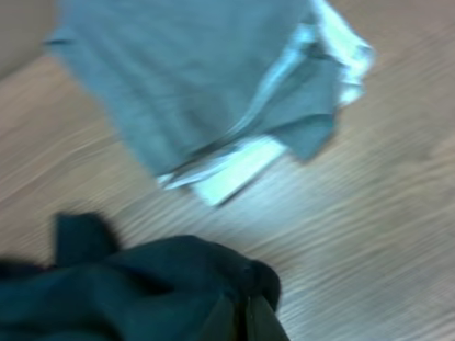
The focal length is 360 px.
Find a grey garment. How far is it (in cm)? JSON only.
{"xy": [170, 48], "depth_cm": 36.8}
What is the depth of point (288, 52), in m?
0.325
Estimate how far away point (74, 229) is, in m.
0.446
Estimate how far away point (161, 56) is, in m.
0.363
